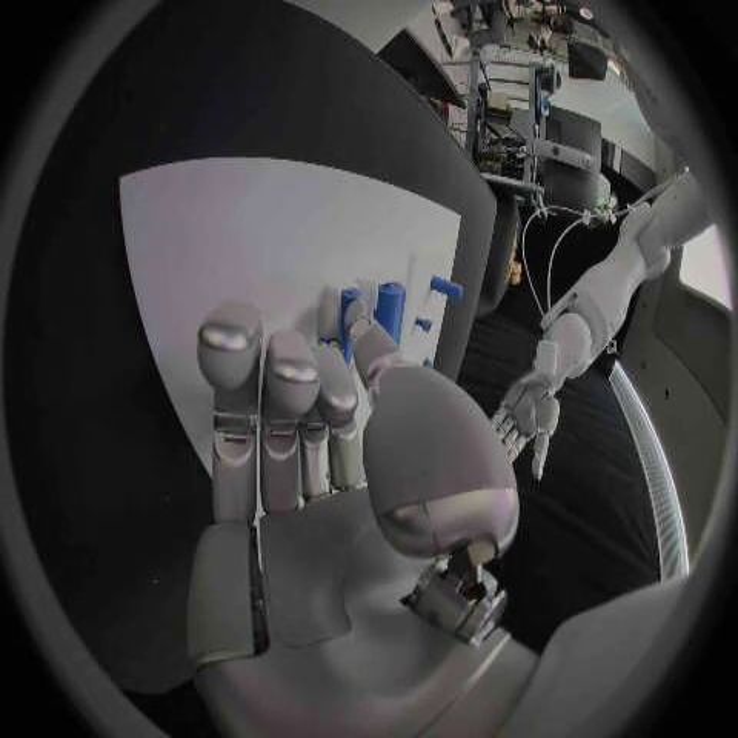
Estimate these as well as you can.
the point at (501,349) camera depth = 203.5 cm
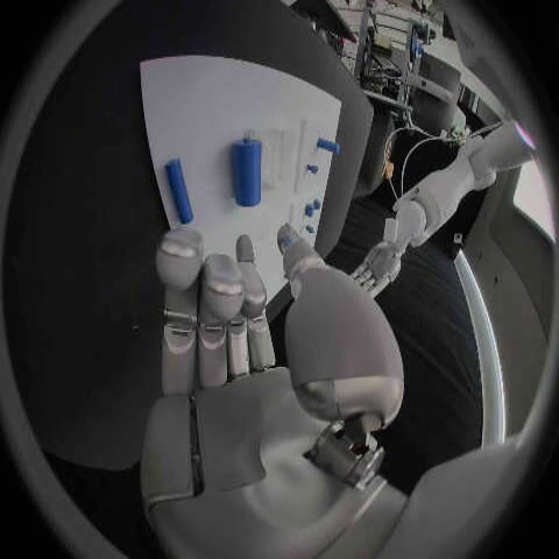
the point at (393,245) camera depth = 33.4 cm
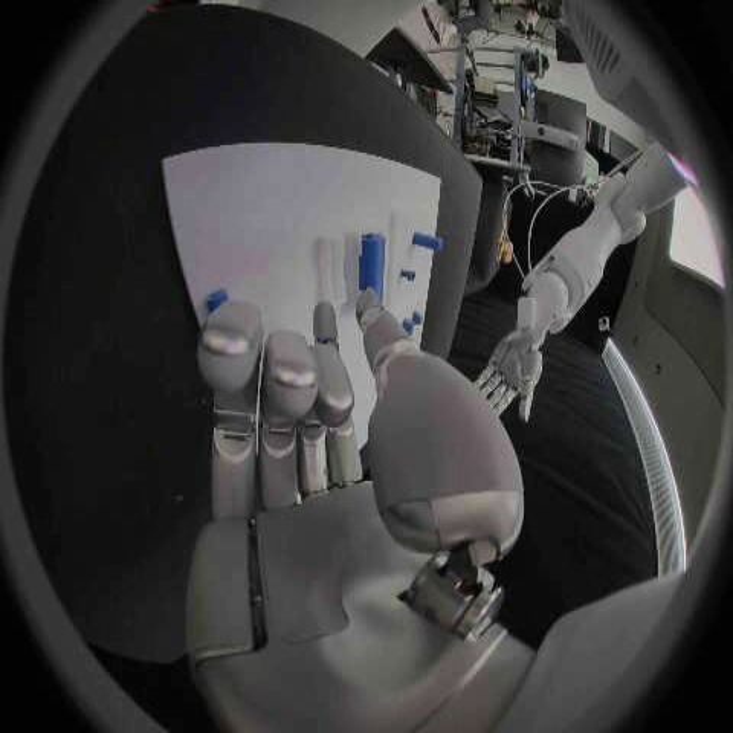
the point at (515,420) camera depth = 106.3 cm
